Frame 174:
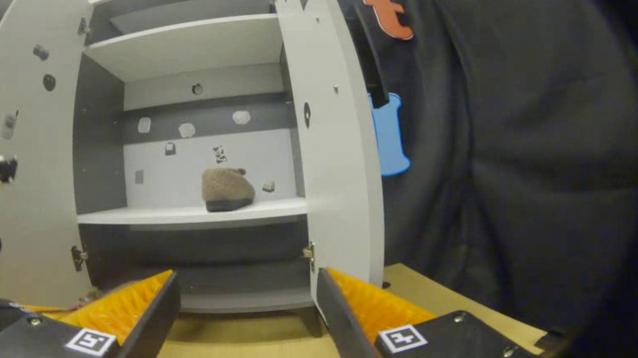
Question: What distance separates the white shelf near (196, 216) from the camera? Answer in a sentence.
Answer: The white shelf near (196, 216) is at a depth of 43.8cm.

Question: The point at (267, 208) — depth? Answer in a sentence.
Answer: Measured from the camera, the point at (267, 208) is 48.0cm away.

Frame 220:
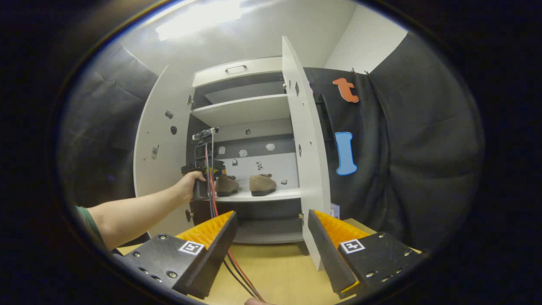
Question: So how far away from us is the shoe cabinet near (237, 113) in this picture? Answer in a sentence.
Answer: Seen from the camera, the shoe cabinet near (237, 113) lies at a depth of 69.8cm.

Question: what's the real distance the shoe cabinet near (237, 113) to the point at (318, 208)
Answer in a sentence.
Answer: Measured in 3D, the distance from the shoe cabinet near (237, 113) to the point at (318, 208) is 64.5cm.

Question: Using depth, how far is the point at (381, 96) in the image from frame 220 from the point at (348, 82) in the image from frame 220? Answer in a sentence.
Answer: As the crow flies, the point at (381, 96) in the image from frame 220 to the point at (348, 82) in the image from frame 220 is 32.0cm.

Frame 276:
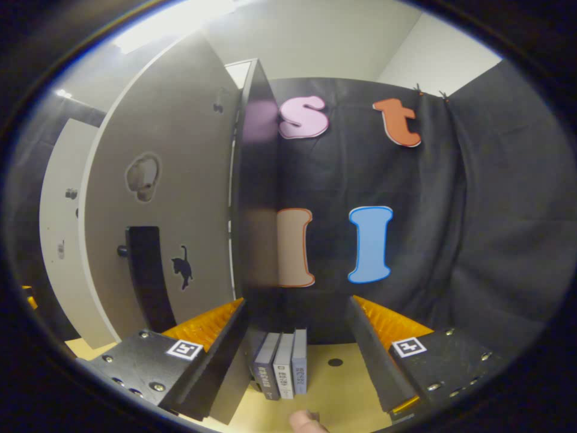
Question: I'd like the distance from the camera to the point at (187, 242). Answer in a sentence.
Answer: The point at (187, 242) appears at a camera distance of 21.3cm.

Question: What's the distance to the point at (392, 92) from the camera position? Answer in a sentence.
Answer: The point at (392, 92) has a depth from the camera of 60.3cm.

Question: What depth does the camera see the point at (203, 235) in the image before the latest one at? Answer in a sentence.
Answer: The distance between the lens and the point at (203, 235) in the image before the latest one is 8.4cm.

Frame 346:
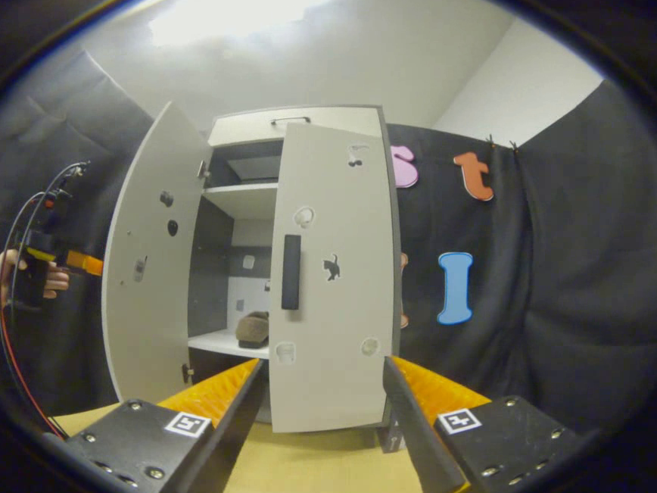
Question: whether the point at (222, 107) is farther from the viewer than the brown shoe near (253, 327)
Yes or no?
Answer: yes

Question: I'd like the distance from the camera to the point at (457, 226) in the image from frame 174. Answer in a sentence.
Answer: The distance between the camera and the point at (457, 226) in the image from frame 174 comes out to 102.0cm.

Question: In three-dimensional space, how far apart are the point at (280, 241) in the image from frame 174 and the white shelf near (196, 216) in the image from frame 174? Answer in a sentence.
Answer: Taking depth into account, the point at (280, 241) in the image from frame 174 and the white shelf near (196, 216) in the image from frame 174 are 32.0cm apart.

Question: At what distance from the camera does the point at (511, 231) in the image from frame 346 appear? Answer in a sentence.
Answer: The point at (511, 231) in the image from frame 346 has a depth from the camera of 85.7cm.

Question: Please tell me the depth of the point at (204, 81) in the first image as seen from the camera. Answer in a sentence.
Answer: The z-distance from the camera to the point at (204, 81) in the first image is 69.4cm.

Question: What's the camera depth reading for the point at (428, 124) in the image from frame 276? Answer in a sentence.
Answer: The camera depth at the point at (428, 124) in the image from frame 276 is 56.7cm.

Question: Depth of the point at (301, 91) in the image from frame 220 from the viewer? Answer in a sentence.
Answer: Along the camera's viewing axis, the point at (301, 91) in the image from frame 220 is 28.1cm out.

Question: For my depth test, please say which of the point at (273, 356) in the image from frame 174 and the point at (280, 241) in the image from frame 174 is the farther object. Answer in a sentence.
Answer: Out of the point at (273, 356) in the image from frame 174 and the point at (280, 241) in the image from frame 174, the one further from the camera is the point at (280, 241) in the image from frame 174.

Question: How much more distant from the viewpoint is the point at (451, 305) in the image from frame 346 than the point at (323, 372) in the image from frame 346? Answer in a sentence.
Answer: Relative to the camera, the point at (451, 305) in the image from frame 346 is deeper than the point at (323, 372) in the image from frame 346 by 42.3cm.

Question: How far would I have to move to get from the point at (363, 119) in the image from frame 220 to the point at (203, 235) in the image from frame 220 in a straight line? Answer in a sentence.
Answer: The point at (203, 235) in the image from frame 220 lies at a distance from the point at (363, 119) in the image from frame 220 of about 111.3cm.

